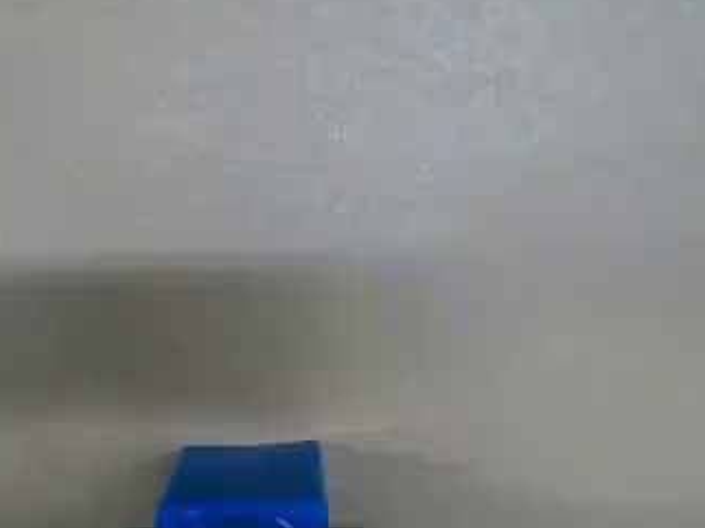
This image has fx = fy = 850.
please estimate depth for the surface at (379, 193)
Estimated at 17.9 centimeters.

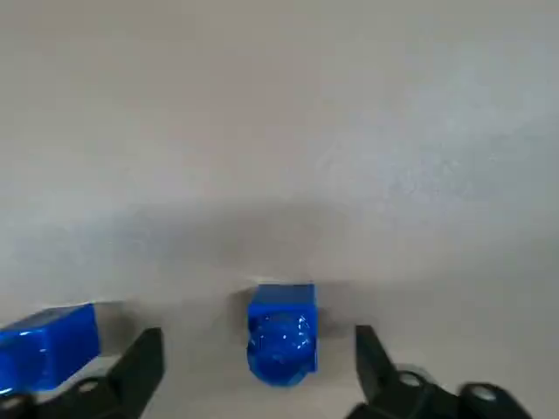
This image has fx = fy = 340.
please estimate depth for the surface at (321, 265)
Estimated at 18.5 centimeters.

